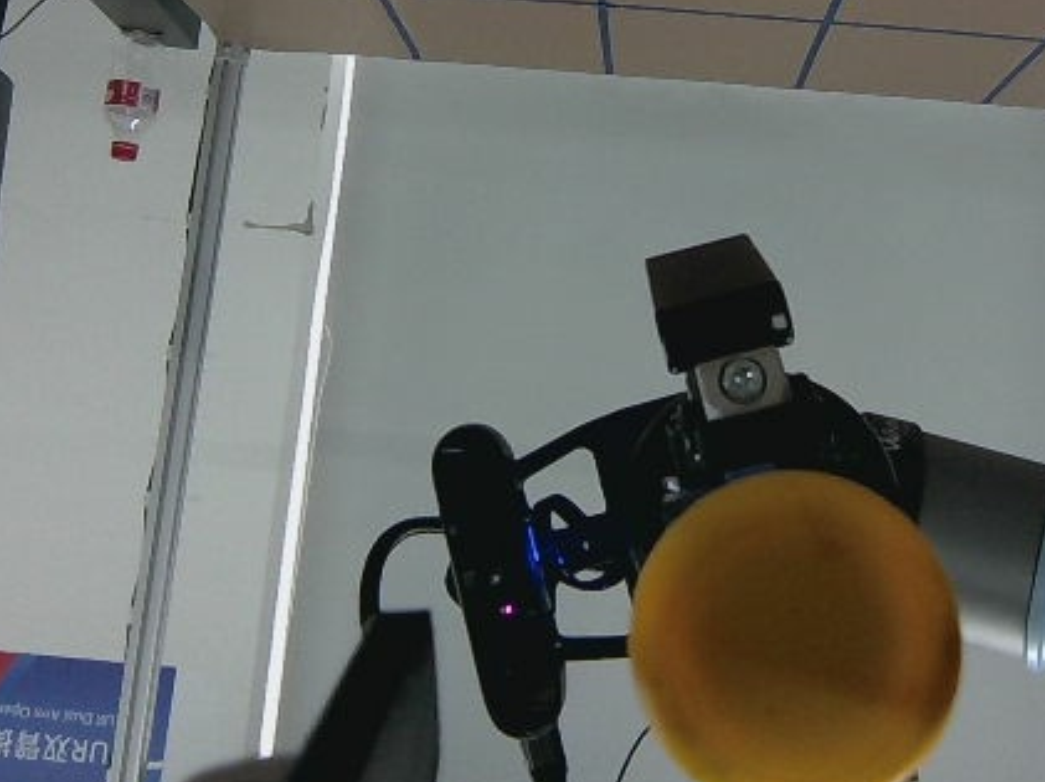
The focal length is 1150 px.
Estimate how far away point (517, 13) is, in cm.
126.0
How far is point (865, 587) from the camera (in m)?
0.211
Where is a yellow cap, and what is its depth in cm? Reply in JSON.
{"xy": [795, 646], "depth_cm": 20.8}
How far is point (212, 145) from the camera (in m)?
1.396
